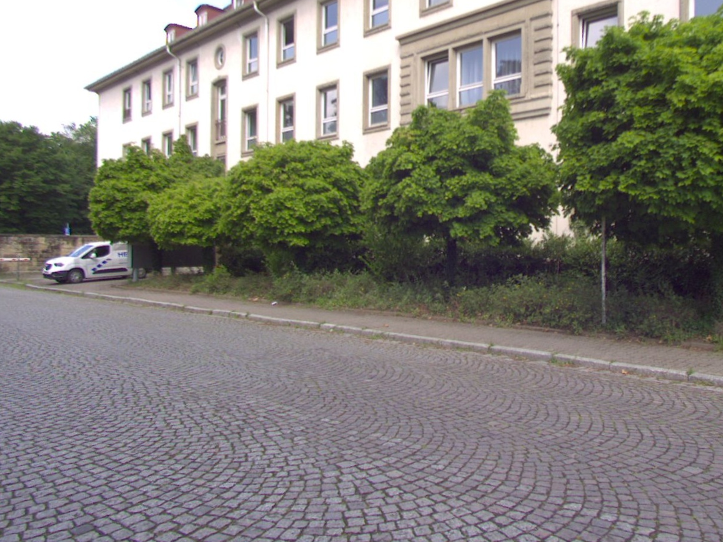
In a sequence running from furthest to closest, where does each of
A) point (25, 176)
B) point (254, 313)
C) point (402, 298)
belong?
point (25, 176) → point (254, 313) → point (402, 298)

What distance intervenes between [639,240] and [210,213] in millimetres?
14628

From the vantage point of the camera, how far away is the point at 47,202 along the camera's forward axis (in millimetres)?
83415

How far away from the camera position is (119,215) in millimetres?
24677

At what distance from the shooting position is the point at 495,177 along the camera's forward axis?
40.5ft

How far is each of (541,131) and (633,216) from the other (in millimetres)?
7830

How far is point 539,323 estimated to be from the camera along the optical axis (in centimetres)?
1109

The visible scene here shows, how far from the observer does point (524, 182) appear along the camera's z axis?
38.9 ft

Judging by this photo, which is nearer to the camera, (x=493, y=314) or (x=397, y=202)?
(x=493, y=314)

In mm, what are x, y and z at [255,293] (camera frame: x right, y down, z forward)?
(-3005, 599, 18649)

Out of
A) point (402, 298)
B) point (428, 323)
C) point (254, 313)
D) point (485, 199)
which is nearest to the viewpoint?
point (485, 199)

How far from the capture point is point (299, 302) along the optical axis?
663 inches

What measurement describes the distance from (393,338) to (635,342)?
4.19 metres

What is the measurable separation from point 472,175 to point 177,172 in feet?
55.2

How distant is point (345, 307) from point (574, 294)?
5.61 m

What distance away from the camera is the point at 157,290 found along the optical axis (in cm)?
2375

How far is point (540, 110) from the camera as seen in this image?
16.7 metres

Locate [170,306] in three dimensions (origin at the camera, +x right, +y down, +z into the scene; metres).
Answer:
(-5.47, 0.96, 19.02)

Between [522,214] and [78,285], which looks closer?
[522,214]

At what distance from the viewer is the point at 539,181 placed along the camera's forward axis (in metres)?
11.8

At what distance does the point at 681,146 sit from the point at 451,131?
5.55 m

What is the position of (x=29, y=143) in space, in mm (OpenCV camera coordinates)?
(-40379, -15439, 81730)

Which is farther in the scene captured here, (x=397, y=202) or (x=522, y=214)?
(x=397, y=202)
